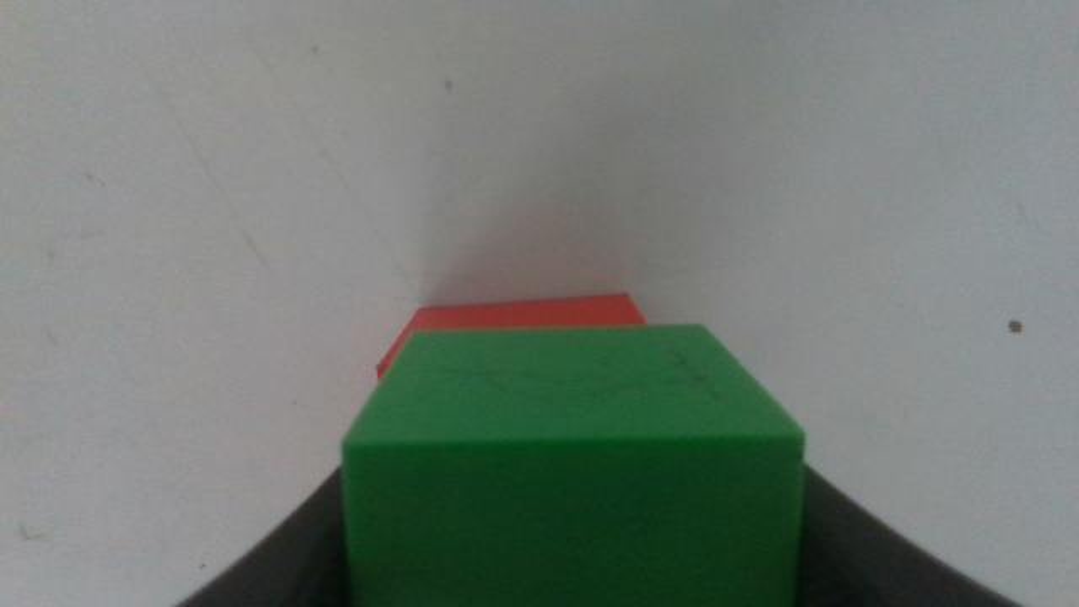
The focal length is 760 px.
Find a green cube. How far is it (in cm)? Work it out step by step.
Pixel: (575, 466)
Endpoints: (343, 466), (803, 466)
Apparent size = 803 - 343 = 460 px
Actual size ≈ 5.6 cm
Depth = focal length × actual size / apparent size = 760 × 5.6 / 460 = 9.3 cm
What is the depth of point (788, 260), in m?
0.185
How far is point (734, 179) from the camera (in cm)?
18.2
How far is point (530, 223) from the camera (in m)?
0.181
